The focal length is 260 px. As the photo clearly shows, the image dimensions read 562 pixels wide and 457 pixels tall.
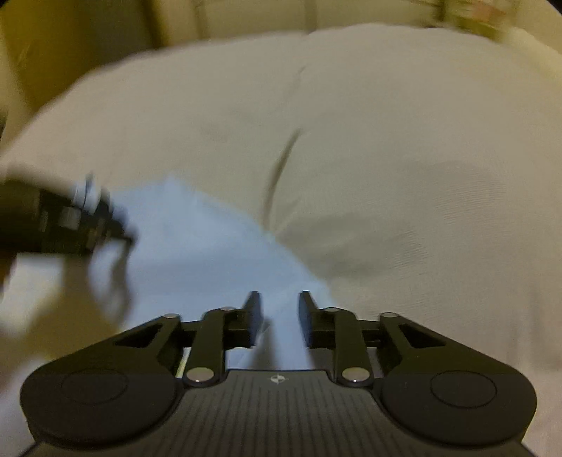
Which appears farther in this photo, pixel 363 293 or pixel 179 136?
pixel 179 136

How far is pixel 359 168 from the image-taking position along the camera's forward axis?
241mm

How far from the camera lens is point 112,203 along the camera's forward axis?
25.9 centimetres

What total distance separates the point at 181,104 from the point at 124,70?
2.088 ft

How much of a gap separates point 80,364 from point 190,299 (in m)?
0.134

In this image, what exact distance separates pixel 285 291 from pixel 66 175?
450 mm

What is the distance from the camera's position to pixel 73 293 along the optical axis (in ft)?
0.647

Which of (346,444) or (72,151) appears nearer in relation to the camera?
(346,444)

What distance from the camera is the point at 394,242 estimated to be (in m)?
0.194

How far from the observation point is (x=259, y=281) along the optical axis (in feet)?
0.620

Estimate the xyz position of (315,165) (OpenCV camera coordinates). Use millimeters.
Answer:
(37, -80, 261)

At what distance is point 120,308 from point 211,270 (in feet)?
0.287

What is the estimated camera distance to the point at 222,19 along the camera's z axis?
1327 millimetres

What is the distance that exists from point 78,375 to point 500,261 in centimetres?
25.9

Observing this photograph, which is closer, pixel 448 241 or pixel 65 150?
pixel 448 241

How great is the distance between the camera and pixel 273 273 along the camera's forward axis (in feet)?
0.630

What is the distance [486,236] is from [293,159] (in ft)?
0.684

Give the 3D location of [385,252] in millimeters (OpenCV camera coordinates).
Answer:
(82, 8, 192)

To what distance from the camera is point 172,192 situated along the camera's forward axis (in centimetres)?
25.2

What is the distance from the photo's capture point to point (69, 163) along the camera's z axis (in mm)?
370

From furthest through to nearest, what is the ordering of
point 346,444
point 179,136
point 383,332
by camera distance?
1. point 179,136
2. point 383,332
3. point 346,444

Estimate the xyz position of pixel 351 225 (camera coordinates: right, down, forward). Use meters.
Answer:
(0.060, -0.014, 0.212)

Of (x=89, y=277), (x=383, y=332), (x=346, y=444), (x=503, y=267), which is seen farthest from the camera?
(x=89, y=277)
